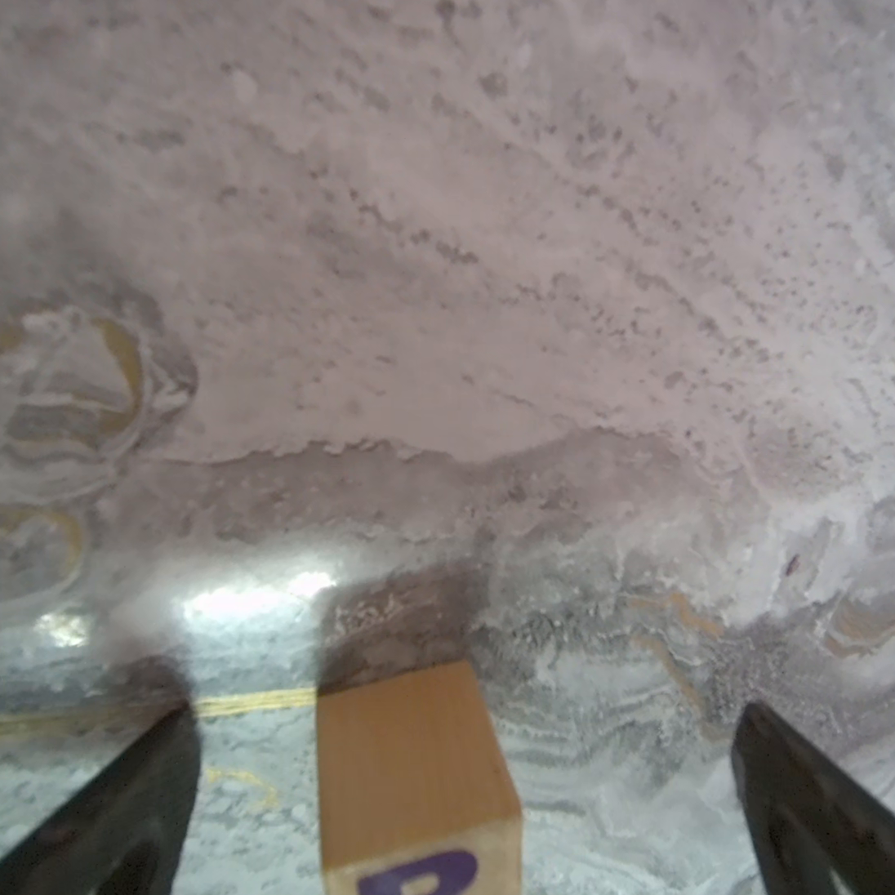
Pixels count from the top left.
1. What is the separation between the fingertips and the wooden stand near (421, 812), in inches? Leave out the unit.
0.6
